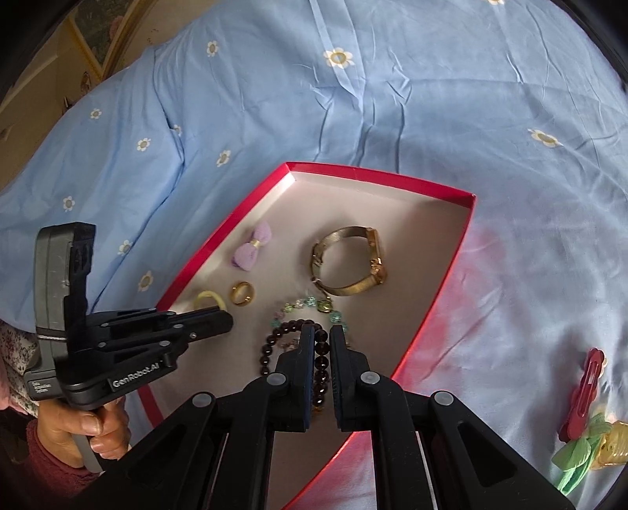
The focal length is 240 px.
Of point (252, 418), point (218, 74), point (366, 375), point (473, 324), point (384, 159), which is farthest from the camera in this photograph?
point (218, 74)

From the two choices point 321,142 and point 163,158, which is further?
point 163,158

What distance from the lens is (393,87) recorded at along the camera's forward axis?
27.7 cm

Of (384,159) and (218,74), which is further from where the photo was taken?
(218,74)

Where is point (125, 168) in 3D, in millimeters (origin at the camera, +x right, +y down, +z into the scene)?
(-571, -296, 491)

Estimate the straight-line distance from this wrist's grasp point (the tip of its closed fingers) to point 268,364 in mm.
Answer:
54

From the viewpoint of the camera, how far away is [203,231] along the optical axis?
1.082ft

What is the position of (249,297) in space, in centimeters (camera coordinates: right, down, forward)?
(-5.9, 2.4, 19.9)

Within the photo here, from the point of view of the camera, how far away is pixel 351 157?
0.977 ft

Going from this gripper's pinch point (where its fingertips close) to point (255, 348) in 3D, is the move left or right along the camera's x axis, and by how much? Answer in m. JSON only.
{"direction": "left", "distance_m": 0.049}

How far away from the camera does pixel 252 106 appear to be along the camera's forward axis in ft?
1.302

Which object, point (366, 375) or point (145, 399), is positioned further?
point (145, 399)

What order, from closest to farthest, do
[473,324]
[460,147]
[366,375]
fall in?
[366,375] < [473,324] < [460,147]

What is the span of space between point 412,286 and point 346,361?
84mm

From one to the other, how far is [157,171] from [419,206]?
68.6 centimetres

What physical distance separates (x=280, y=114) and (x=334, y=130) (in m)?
0.128

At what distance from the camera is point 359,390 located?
0.075 m

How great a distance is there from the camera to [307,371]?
0.081m

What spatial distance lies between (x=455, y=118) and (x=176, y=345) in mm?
378

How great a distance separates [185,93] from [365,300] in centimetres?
69.6

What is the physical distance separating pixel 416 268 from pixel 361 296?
0.043 metres

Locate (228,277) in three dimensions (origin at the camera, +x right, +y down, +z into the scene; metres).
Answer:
(-0.089, 0.008, 0.225)

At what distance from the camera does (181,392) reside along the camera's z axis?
0.168 metres

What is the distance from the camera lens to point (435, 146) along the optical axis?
0.212m

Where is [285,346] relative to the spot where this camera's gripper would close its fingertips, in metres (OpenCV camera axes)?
(-0.024, 0.016, 0.027)

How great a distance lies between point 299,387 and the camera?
0.244 ft

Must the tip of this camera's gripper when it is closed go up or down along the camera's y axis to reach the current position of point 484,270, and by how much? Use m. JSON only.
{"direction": "up", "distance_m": 0.035}
